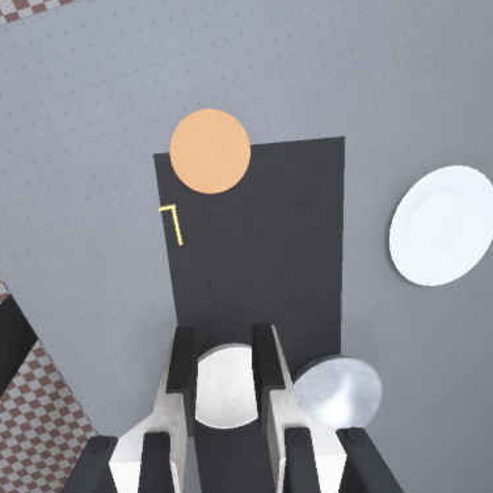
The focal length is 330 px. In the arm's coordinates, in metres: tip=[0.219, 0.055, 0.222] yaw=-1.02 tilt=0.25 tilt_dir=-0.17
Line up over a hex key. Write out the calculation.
Hex key: pixel (175, 219)
Going straight down, the gripper lands at: (180, 215)
Error right in the picture ≈ -0.008 m
Error up in the picture ≈ -0.003 m
Picture right, in the arm's axes = (cos(yaw), sin(yaw)) = (cos(-1.02), sin(-1.02)) = (0.523, -0.852)
Picture up, in the arm's axes = (-sin(yaw), cos(yaw)) = (0.852, 0.523)
Move = error right * picture right + error up * picture up = -0.008 * (0.523, -0.852) + (-0.003) * (0.852, 0.523) = (-0.007, 0.005) m
New position = tip + move = (0.219, 0.055) + (-0.007, 0.005) = (0.212, 0.060) m
Distance to move = sqrt((-0.007)^2 + 0.005^2) = 0.009 m
Already lined up (within 0.02 m)? 0.009 < 0.02, so yes
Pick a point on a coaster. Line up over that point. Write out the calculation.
Coaster: pixel (210, 151)
Going straight down, the gripper lands at: (180, 215)
Error right in the picture ≈ 0.039 m
Error up in the picture ≈ 0.075 m
Picture right, in the arm's axes = (cos(yaw), sin(yaw)) = (cos(-1.02), sin(-1.02)) = (0.523, -0.852)
Picture up, in the arm's axes = (-sin(yaw), cos(yaw)) = (0.852, 0.523)
Move = error right * picture right + error up * picture up = 0.039 * (0.523, -0.852) + 0.075 * (0.852, 0.523) = (0.084, 0.006) m
New position = tip + move = (0.219, 0.055) + (0.084, 0.006) = (0.303, 0.061) m
Distance to move = sqrt(0.084^2 + 0.006^2) = 0.084 m
Already lined up (within 0.02 m)? 0.084 >= 0.02, so no
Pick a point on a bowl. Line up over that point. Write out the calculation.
Bowl: pixel (226, 387)
Going straight down, the gripper lands at: (180, 215)
Error right in the picture ≈ 0.049 m
Error up in the picture ≈ -0.255 m
Picture right, in the arm's axes = (cos(yaw), sin(yaw)) = (cos(-1.02), sin(-1.02)) = (0.523, -0.852)
Picture up, in the arm's axes = (-sin(yaw), cos(yaw)) = (0.852, 0.523)
Move = error right * picture right + error up * picture up = 0.049 * (0.523, -0.852) + (-0.255) * (0.852, 0.523) = (-0.192, -0.175) m
New position = tip + move = (0.219, 0.055) + (-0.192, -0.175) = (0.027, -0.120) m
Distance to move = sqrt((-0.192)^2 + (-0.175)^2) = 0.260 m
Already lined up (within 0.02 m)? 0.260 >= 0.02, so no
